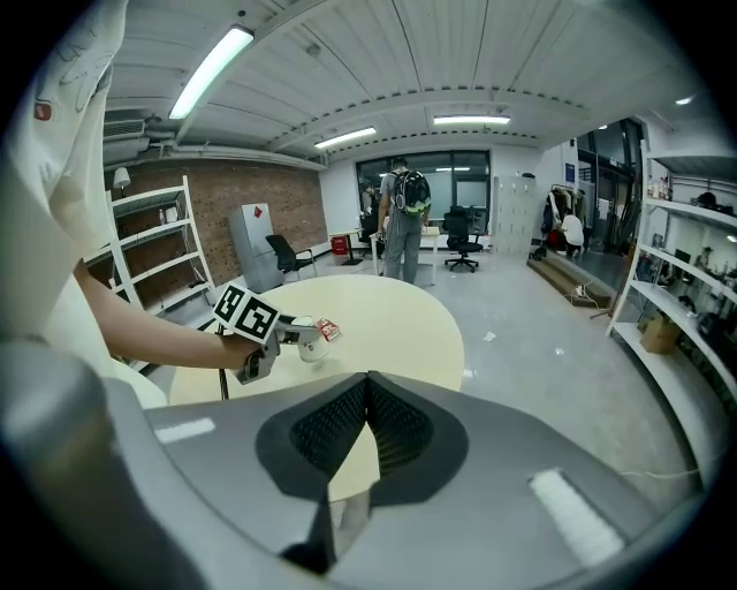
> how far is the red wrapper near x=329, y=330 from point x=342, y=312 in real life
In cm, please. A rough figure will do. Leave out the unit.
14
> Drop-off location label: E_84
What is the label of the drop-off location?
The drop-off location label is E_84.
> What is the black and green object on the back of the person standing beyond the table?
It is a backpack.
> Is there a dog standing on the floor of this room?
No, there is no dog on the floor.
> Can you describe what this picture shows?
A fisheye view from a gripper shows a round pale table with a few small items on it, an arm holding a device with black-and-white markers, and a large room with shelves, office chairs and people in the background.
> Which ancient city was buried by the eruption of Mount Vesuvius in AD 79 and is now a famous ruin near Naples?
Pompeii
